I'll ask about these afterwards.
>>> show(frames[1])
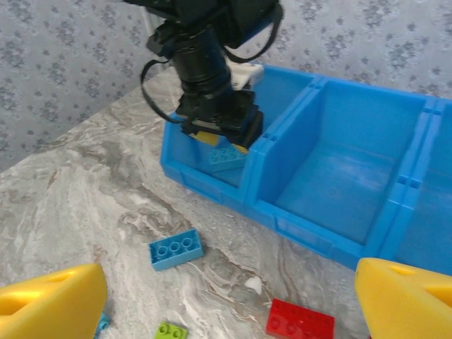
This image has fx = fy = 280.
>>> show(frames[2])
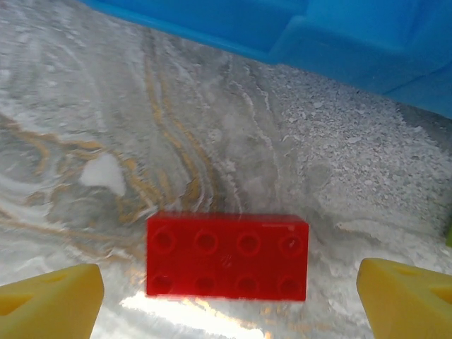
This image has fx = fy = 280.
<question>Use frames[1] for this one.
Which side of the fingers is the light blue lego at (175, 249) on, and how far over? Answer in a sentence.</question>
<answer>The horizontal offset in the image from the tool tip to the light blue lego at (175, 249) is 66 mm left.</answer>
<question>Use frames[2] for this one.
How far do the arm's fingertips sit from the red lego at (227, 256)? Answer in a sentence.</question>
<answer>From the fingertips, the distance to the red lego at (227, 256) comes to 13 mm.</answer>
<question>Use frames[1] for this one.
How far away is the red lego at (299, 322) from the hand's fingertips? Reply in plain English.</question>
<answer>Straight-line range from the fingertips to the red lego at (299, 322): 225 mm.</answer>
